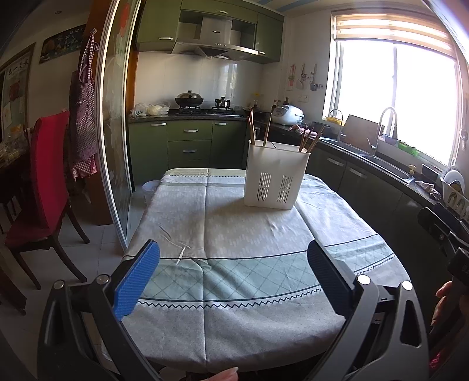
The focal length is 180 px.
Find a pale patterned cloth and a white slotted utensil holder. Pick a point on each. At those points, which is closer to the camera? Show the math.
Pale patterned cloth: at (233, 294), depth: about 23.8 cm
White slotted utensil holder: at (275, 170), depth: about 40.6 cm
Compare the depths: 23.8 < 40.6
Closer: pale patterned cloth
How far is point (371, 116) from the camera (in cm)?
118.7
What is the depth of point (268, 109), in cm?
219.9
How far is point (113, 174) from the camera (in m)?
0.973
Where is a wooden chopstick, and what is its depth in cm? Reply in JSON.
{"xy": [319, 134], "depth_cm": 35.9}
